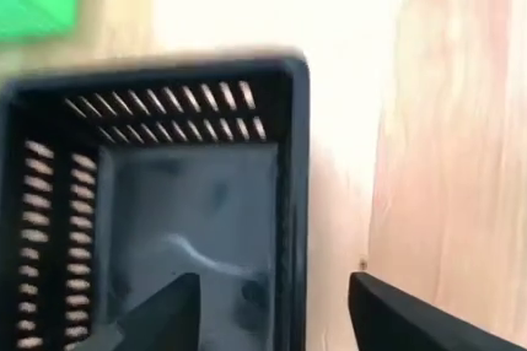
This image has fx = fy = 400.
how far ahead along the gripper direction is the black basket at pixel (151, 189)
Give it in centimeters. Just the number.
9

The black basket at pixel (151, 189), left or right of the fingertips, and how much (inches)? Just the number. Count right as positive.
-2

